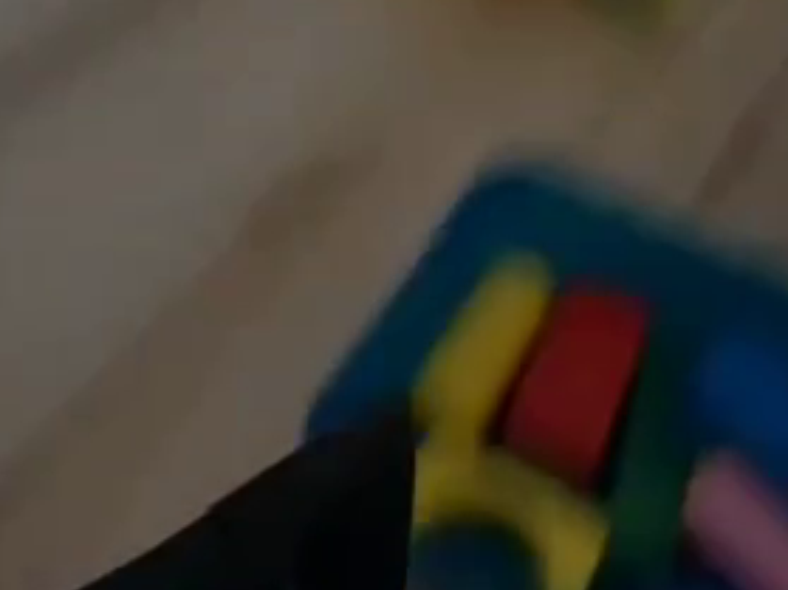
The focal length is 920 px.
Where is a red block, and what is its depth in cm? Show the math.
Position in the image: (571, 388)
Edge pixels: (544, 466), (612, 295)
Size in the image = sqrt((612 - 544)^2 + (466 - 295)^2) = 184 px
Real size ≈ 6.0 cm
Distance = focal length * real size / size in the image = 920 * 6.0 / 184 = 30.0 cm
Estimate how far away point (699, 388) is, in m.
0.28
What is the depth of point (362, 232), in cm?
36.0
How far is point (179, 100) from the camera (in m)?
0.39
